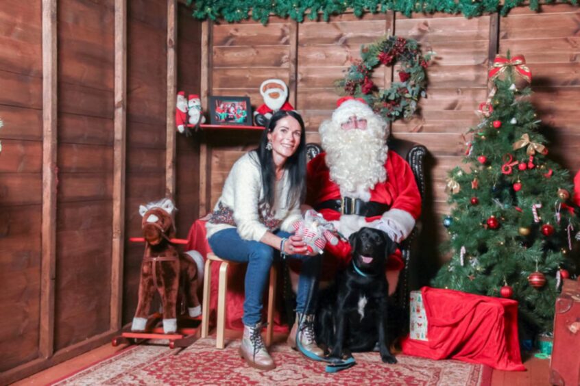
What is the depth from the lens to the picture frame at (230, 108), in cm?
444.1
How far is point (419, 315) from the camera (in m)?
3.400
